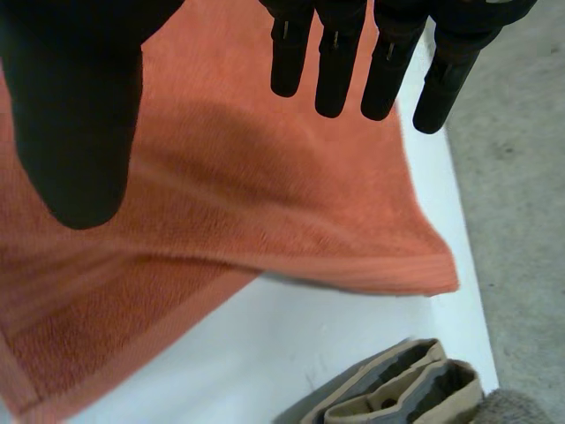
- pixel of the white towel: Not in view.
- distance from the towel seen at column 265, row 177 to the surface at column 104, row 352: 141 mm.
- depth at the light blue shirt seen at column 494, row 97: Not in the image.
